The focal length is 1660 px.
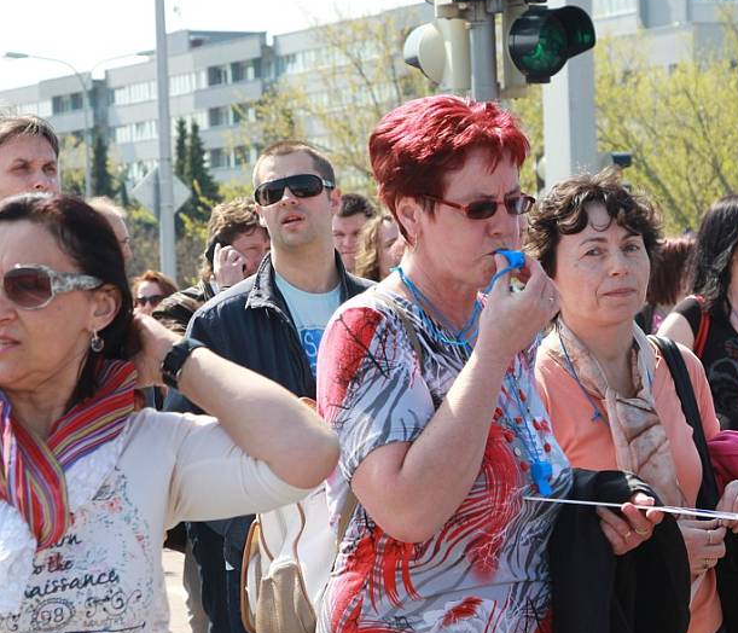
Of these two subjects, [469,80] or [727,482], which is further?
[469,80]

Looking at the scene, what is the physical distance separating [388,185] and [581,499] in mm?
800

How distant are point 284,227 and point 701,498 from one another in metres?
2.17

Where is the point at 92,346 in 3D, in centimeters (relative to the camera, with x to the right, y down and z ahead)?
(-51, 5, 308)

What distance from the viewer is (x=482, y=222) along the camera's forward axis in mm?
3561

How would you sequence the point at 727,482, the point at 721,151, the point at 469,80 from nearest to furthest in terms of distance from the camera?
the point at 727,482 → the point at 469,80 → the point at 721,151

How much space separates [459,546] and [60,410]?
855mm

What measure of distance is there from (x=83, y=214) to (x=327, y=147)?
37.9m

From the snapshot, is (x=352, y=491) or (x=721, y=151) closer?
(x=352, y=491)

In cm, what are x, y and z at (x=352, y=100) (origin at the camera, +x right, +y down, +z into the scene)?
(-41, -521, 4023)

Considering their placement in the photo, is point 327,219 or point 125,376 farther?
point 327,219

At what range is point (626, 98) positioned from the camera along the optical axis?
136 feet

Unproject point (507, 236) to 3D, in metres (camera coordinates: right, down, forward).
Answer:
(0.30, -0.17, 3.57)

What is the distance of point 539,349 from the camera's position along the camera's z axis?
456cm

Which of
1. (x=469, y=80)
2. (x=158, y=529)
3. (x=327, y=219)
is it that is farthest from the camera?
(x=469, y=80)

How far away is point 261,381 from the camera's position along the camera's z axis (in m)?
3.11

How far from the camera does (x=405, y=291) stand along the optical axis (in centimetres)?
357

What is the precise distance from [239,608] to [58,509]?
9.03 ft

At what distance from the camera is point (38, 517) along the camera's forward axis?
281 centimetres

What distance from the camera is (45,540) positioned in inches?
111

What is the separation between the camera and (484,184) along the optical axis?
356 cm

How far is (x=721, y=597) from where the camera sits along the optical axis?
4314 mm

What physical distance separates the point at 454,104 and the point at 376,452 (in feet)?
2.66
